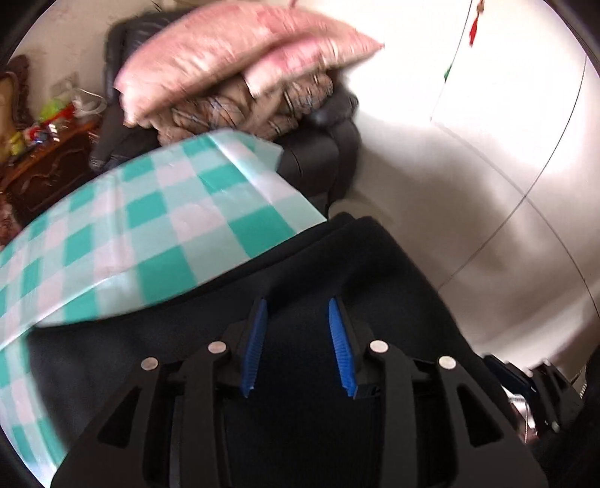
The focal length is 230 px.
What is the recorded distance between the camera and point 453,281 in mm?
871

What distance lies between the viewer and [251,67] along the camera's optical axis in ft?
1.63

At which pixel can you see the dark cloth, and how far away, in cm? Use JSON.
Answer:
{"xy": [375, 270], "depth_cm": 19.4}

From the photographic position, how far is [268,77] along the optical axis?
518 mm

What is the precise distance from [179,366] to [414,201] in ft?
3.18

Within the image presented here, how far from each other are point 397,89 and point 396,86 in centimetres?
1.5

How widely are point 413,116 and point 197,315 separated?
2.896 feet

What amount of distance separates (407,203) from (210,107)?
2.652 ft

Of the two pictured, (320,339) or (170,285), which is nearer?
(320,339)

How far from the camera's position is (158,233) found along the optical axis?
0.760 ft

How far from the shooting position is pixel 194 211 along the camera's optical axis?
0.26 metres

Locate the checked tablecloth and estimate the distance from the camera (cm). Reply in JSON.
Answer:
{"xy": [158, 233], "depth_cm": 23.1}

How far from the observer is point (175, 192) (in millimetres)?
274

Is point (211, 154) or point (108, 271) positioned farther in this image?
point (211, 154)

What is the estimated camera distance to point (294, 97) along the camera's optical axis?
60.9 centimetres

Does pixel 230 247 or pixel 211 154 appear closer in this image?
pixel 230 247

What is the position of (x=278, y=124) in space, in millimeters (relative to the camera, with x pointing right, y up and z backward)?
(-62, 376, -633)

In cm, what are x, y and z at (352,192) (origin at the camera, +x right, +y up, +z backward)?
(25.2, 25.6, -103.6)

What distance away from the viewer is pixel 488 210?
61.4 centimetres
